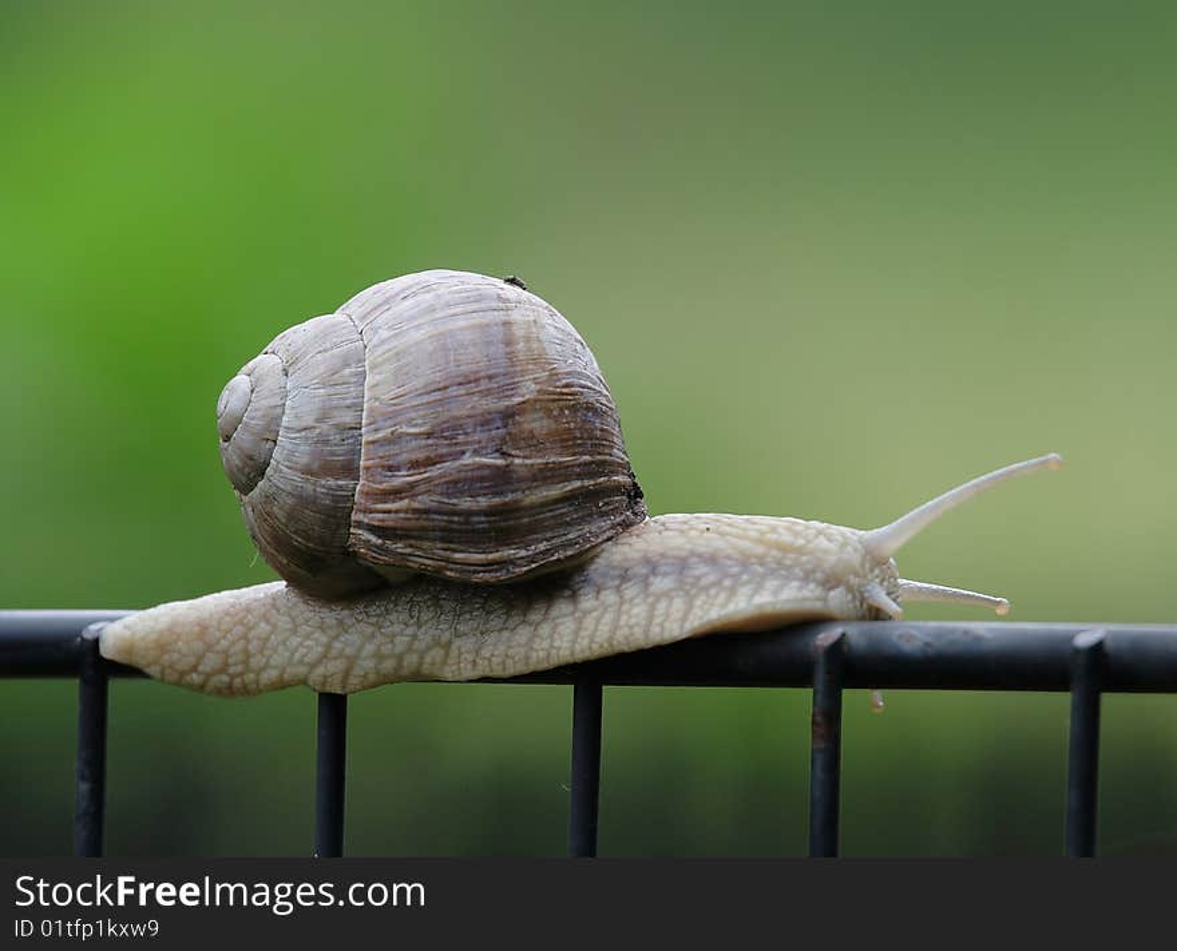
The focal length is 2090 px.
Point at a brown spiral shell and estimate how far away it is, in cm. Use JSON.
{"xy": [425, 439], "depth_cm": 22.0}
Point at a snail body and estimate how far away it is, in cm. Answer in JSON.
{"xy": [515, 579], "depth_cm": 22.4}
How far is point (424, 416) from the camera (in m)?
0.220
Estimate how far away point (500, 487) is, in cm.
21.9
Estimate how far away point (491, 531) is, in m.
0.220
